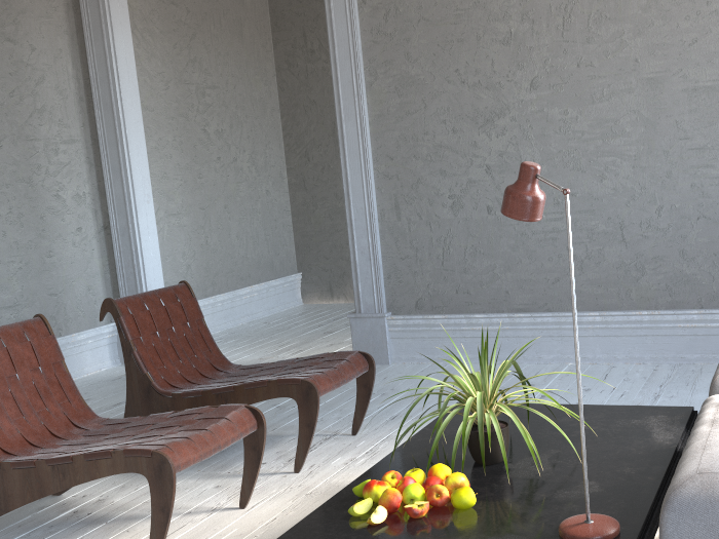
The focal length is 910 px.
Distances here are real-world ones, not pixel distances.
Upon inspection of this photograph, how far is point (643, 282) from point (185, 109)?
3.90m

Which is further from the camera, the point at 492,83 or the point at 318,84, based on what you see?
the point at 318,84

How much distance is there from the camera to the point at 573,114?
4.74m

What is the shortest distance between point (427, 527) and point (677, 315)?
2.90m

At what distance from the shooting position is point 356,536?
2131 millimetres

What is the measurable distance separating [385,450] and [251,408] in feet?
2.58

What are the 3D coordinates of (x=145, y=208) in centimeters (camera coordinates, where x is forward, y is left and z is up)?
(621, 141, 40)

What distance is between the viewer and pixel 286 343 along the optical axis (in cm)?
646

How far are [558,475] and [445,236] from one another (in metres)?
2.89

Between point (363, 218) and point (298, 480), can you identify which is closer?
point (298, 480)

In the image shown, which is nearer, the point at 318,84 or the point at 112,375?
the point at 112,375

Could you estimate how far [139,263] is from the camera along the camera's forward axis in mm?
6162

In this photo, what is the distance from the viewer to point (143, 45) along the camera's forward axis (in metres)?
6.70

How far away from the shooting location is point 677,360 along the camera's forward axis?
15.2 feet

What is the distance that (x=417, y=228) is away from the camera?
5.24 meters

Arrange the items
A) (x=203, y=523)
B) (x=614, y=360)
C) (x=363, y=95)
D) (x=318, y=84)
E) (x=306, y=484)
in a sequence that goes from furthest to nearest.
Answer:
(x=318, y=84), (x=363, y=95), (x=614, y=360), (x=306, y=484), (x=203, y=523)

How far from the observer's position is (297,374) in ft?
12.2

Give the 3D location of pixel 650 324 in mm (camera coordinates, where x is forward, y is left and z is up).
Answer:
(4668, -1532, -291)

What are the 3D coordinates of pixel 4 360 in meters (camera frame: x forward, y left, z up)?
(3.31, 1.23, -0.32)

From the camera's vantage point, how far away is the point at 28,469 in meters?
2.98

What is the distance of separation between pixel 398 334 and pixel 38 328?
7.69ft

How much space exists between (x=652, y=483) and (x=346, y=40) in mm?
3628

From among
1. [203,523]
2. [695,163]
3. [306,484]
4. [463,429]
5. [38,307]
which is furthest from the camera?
[38,307]
